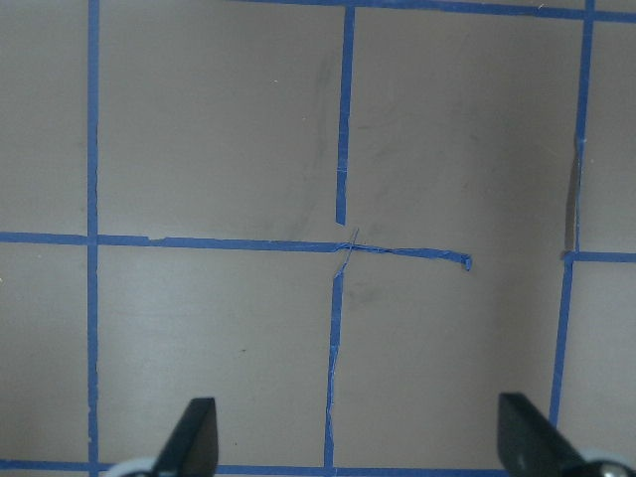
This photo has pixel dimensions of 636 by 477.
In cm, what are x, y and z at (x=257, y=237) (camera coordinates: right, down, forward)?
(-6.1, -0.3, 45.7)

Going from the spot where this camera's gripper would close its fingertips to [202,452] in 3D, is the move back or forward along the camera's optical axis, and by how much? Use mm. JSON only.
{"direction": "back", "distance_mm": 32}

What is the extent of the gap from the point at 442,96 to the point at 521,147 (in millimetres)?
93

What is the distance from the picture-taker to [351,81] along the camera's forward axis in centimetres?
44.4

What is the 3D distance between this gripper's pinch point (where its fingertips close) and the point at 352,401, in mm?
338

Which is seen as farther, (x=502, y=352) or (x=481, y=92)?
(x=502, y=352)

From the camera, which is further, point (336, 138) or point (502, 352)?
point (502, 352)

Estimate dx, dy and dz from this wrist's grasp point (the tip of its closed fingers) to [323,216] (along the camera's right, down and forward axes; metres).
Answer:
(-0.008, -0.082, 0.297)

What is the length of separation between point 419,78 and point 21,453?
55.4 centimetres

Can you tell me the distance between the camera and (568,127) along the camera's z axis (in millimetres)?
455

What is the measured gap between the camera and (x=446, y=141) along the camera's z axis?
1.486ft

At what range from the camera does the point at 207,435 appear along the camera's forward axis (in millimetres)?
133

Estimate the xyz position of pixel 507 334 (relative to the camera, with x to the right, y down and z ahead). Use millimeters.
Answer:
(194, 97, 477)

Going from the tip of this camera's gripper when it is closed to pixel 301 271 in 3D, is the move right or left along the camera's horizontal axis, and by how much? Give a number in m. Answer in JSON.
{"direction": "left", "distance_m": 0.030}

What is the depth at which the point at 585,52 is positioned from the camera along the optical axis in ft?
1.469

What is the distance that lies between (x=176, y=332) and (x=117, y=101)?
231mm

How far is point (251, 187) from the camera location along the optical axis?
0.452 m

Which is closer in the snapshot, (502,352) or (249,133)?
(249,133)

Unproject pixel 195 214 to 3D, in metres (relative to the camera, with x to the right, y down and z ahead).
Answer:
(-0.122, -0.026, 0.453)

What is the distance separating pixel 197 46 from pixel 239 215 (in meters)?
0.164

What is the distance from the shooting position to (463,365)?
0.479 metres

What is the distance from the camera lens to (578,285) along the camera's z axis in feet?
1.553

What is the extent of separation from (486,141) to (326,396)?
30.3 centimetres

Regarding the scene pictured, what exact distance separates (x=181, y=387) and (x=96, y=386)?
85mm

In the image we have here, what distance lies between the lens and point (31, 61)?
1.416ft
